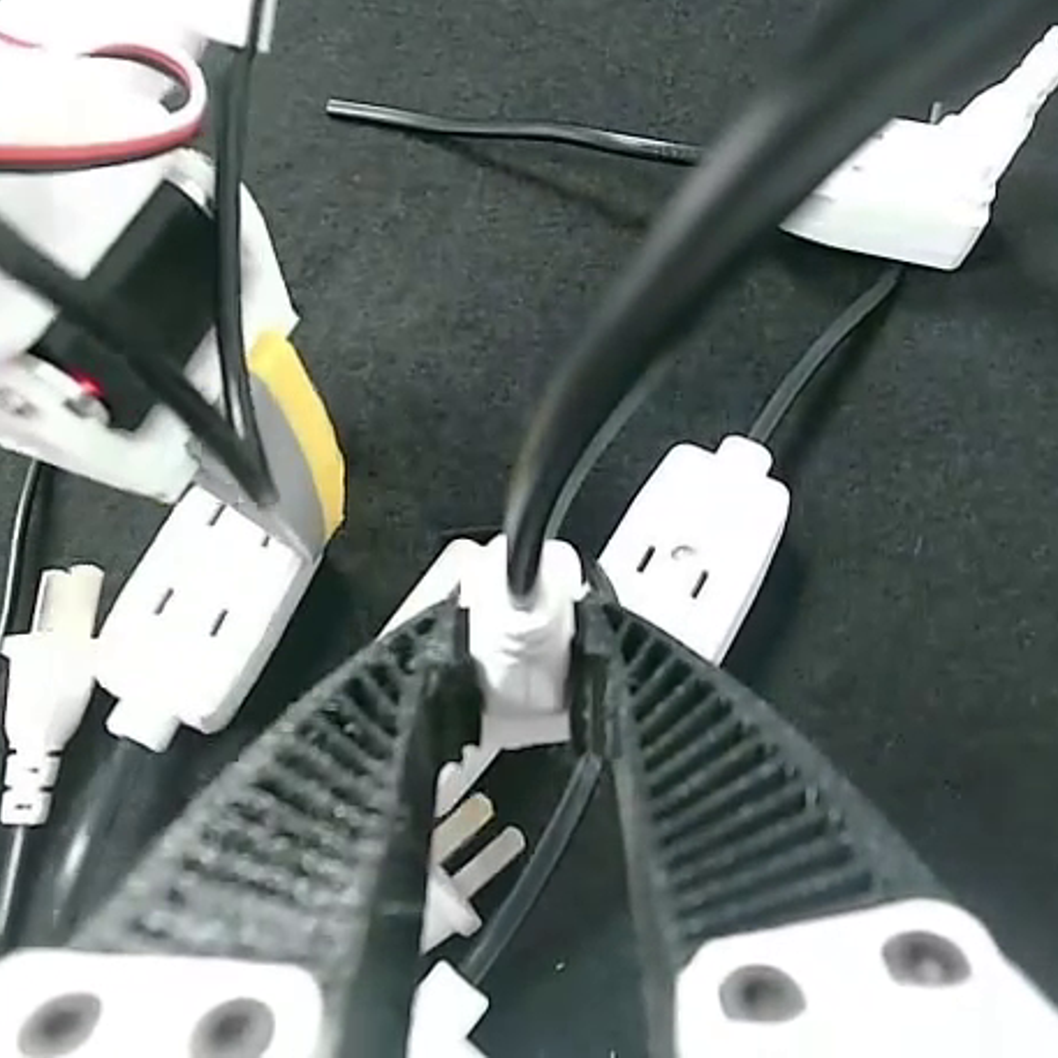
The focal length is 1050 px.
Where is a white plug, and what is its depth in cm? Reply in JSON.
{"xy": [49, 663], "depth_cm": 21.9}
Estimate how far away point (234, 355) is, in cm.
16.2
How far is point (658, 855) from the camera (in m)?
0.09
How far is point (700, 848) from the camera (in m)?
0.09
